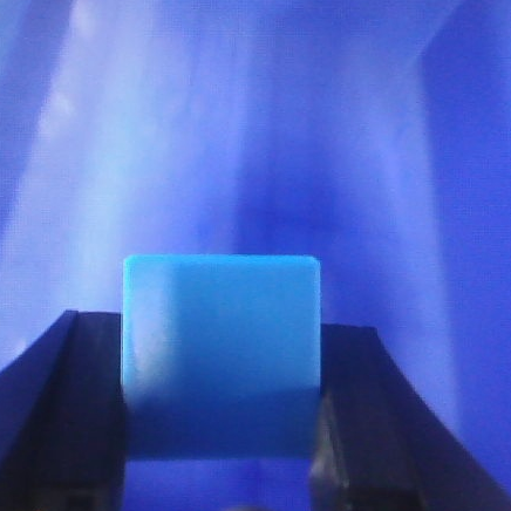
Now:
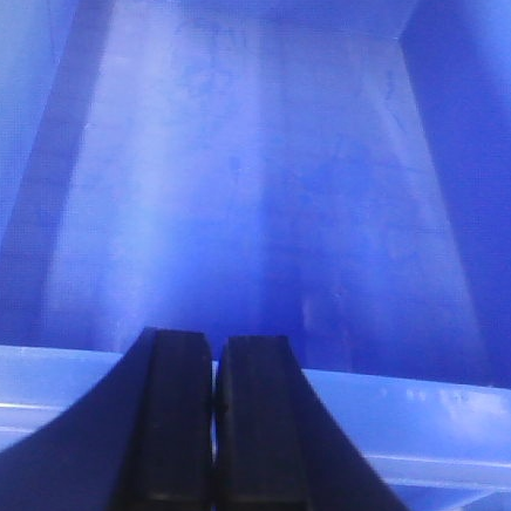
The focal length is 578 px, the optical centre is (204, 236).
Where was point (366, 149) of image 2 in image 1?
[363, 211]
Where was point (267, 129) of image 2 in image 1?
[249, 179]
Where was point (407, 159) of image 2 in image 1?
[409, 227]
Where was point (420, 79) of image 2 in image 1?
[438, 117]
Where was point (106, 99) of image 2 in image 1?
[55, 130]
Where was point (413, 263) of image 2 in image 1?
hidden
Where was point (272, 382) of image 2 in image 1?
on the gripper
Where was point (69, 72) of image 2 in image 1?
[12, 89]
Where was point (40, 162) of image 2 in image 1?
out of view
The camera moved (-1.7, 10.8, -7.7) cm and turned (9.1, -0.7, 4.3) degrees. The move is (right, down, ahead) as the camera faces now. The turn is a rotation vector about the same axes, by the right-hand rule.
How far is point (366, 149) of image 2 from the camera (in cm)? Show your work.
Match in image 1: (363, 211)
Lens distortion: small
Corrected for the turn = (363, 211) rotated by (-9.1, 0.7, -4.3) degrees = (372, 291)
Parallax in y = 291 - 149 = 142 px
Pixels from centre = 291 - 236 = 55 px
Depth = (focal length * move down - pixels from centre * move ahead) / parallax = (578 * 10.8 - 55 * (-7.7)) / 142 = (6242.4 - (-423.5)) / 142 = 6665.9 / 142 = 46.9 cm
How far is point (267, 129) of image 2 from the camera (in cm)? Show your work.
Match in image 1: (249, 179)
Lens distortion: small
Corrected for the turn = (249, 179) rotated by (-9.1, 0.7, -4.3) degrees = (255, 267)
Parallax in y = 267 - 129 = 138 px
Pixels from centre = 267 - 236 = 31 px
Depth = (focal length * move down - pixels from centre * move ahead) / parallax = (578 * 10.8 - 31 * (-7.7)) / 138 = (6242.4 - (-238.7)) / 138 = 6481.1 / 138 = 47.0 cm
